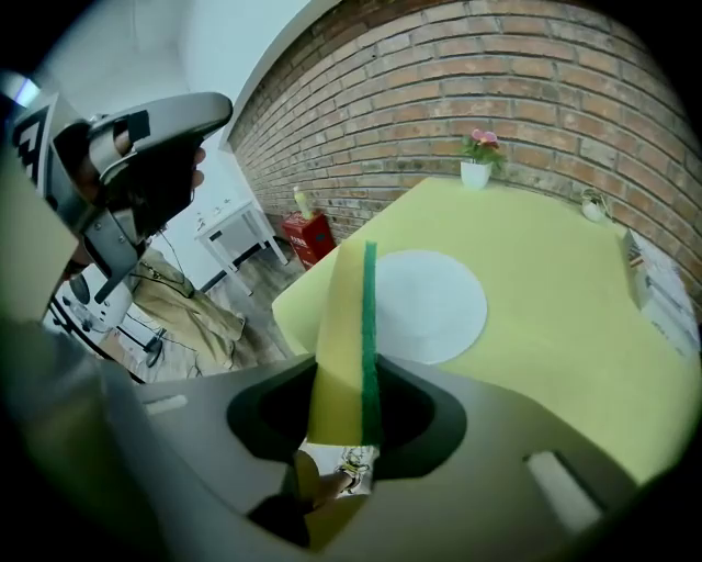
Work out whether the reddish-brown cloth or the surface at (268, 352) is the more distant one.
This photo doesn't show any reddish-brown cloth.

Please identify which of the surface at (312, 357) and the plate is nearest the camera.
Looks like the surface at (312, 357).

